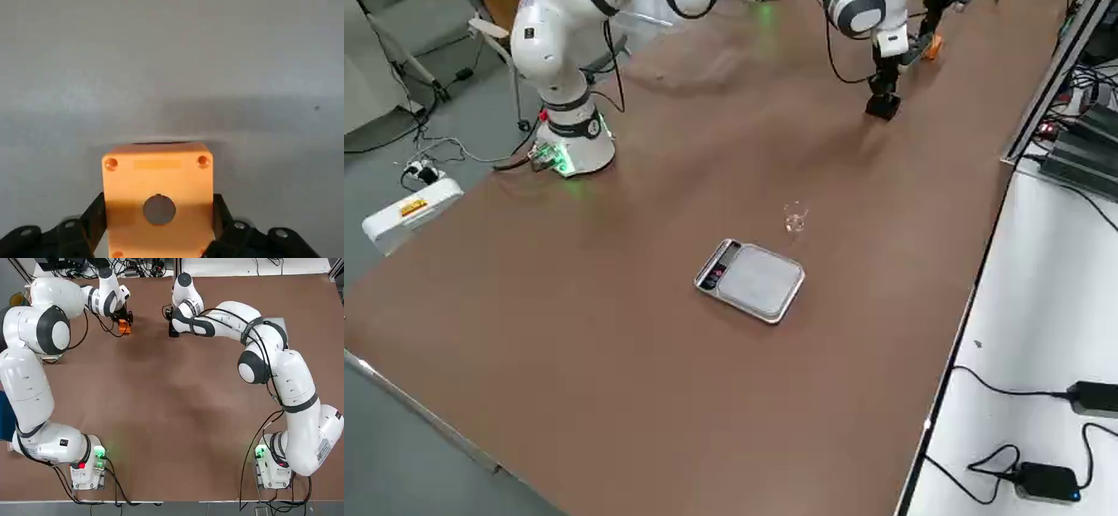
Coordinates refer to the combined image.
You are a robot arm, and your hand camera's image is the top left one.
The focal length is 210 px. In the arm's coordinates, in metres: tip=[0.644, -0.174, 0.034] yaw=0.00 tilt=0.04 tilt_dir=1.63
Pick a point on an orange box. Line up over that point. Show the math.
Orange box: pixel (159, 183)
Spot straight below the gripper: (162, 199)
Error right in the image ≈ 0.000 m
Error up in the image ≈ 0.020 m
Image right, in the arm's axes = (cos(yaw), sin(yaw)) = (cos(0.00), sin(0.00)) = (1.000, 0.000)
Image up, in the arm's axes = (-sin(yaw), cos(yaw)) = (0.000, 1.000)
Move = error right × image right + error up × image up = 0.000 × (1.000, 0.000) + 0.020 × (0.000, 1.000) = (0.000, 0.020) m
Goal = tip + move = (0.644, -0.174) + (0.000, 0.020) = (0.644, -0.154) m
Length of the move = √(0.000² + 0.020²) = 0.02000 m
Lined up before moving (within 0.02 m)? 0.02000 ≥ 0.02, so no
